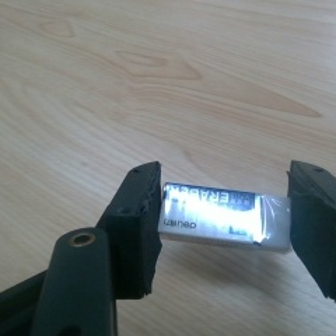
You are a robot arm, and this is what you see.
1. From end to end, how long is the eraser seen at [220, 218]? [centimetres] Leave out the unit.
3.8
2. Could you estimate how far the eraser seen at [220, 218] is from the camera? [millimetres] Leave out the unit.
87
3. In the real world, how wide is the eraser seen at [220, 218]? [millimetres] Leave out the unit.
16
